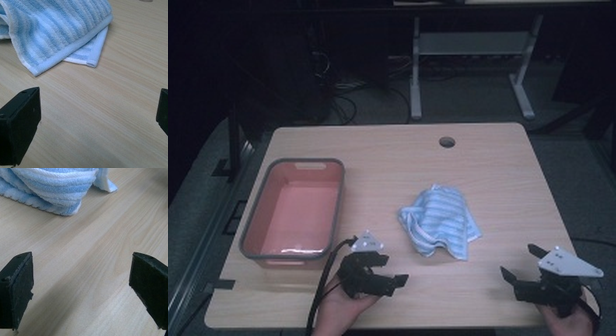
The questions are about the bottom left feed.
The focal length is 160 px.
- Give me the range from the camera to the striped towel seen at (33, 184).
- about 13.0cm
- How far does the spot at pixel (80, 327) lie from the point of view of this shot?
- about 13.1cm
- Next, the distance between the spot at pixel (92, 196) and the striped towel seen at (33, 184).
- about 10.0cm
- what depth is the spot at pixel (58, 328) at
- about 12.4cm
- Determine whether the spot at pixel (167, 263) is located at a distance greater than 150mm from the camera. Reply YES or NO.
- YES
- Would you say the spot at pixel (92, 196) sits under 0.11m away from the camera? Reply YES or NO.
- NO
